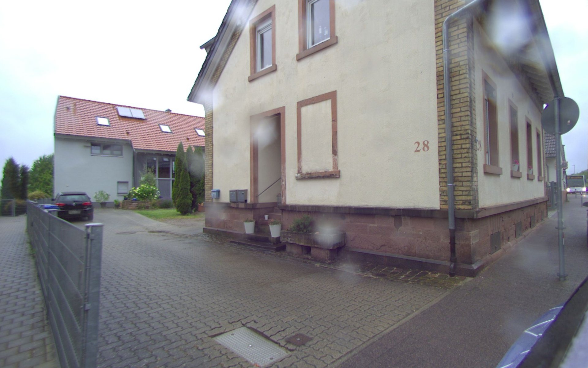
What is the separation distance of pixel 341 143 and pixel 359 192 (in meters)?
1.23

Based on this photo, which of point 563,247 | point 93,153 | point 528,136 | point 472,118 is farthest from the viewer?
point 93,153

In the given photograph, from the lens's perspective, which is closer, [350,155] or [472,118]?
[472,118]

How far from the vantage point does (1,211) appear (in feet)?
88.2

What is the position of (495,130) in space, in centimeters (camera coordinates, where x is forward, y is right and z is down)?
(703, 476, -111)

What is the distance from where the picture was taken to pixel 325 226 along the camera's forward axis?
716cm

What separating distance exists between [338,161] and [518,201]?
15.9ft

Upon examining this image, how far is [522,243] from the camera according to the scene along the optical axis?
779 centimetres

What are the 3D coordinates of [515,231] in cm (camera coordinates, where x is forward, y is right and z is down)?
(778, 577, 126)

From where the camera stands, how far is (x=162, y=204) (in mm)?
23302

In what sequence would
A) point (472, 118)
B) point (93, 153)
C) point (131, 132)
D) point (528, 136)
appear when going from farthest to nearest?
1. point (131, 132)
2. point (93, 153)
3. point (528, 136)
4. point (472, 118)

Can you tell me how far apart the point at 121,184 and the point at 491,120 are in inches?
1102

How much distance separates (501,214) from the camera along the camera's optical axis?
22.1ft

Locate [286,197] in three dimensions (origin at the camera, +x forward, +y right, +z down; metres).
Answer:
(8.60, -0.11, 0.45)

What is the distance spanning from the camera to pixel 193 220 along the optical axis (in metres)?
16.4

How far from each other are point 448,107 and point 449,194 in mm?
1509

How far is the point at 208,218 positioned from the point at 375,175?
23.7 feet

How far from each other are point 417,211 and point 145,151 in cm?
2588

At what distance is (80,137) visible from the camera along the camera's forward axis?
24.6 m

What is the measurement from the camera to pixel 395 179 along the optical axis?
634 centimetres

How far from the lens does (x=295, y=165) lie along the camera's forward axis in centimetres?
842

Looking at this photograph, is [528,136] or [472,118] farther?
[528,136]

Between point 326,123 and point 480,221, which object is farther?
point 326,123
